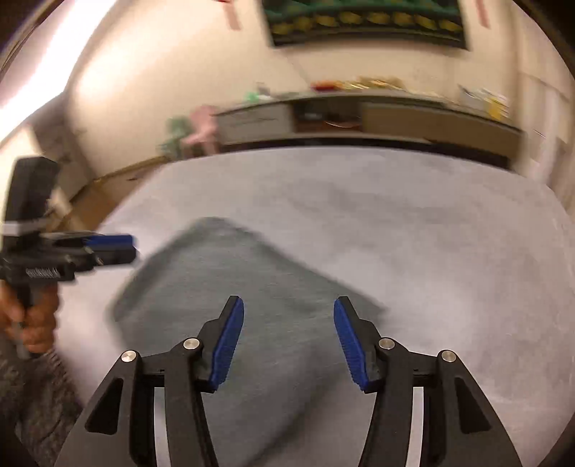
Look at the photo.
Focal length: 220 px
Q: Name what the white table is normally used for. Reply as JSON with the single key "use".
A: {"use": "holding objects and providing a flat surface to work on"}
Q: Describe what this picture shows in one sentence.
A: A gripper with two black and blue fingers is held over a crumpled grey cloth on a white table, with another gripper at the left and a blurry room behind.
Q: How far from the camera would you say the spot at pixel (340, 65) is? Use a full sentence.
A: In camera coordinates, the spot at pixel (340, 65) has a depth of 113.6 cm.
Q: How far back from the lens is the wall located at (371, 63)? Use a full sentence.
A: The scene depth at the wall located at (371, 63) is 102.9 cm.
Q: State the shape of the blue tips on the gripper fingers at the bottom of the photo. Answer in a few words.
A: Narrow, slanted and tapering
